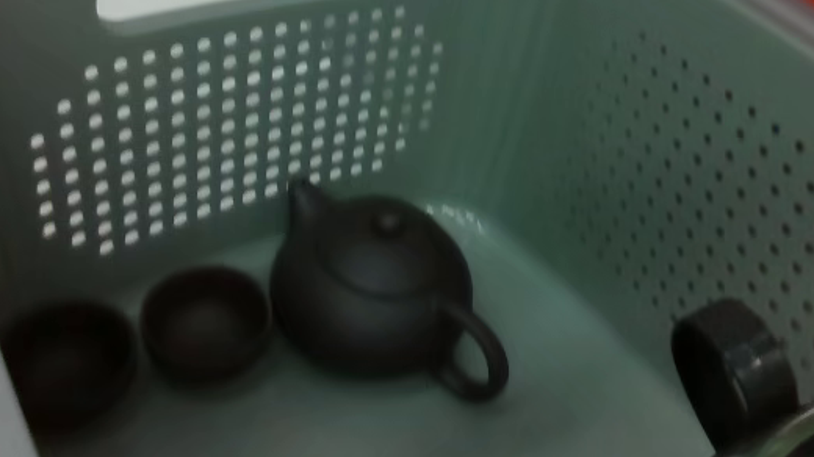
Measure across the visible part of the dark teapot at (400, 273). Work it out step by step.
True size ≈ 6.5 cm
Edges: (378, 375), (415, 208)
Size in pixels = sqrt((415 - 378)^2 + (375 - 208)^2) = 171 px
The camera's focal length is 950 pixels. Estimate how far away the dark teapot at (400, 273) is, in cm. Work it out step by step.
Depth = focal length * true size / size in pixels = 950 * 6.5 / 171 = 36.1 cm
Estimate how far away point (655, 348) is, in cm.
39.4
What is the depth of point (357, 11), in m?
0.367
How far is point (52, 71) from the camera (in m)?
0.306
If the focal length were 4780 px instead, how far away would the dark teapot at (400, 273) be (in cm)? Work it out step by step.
Depth = focal length * true size / size in pixels = 4780 * 6.5 / 171 = 181.7 cm
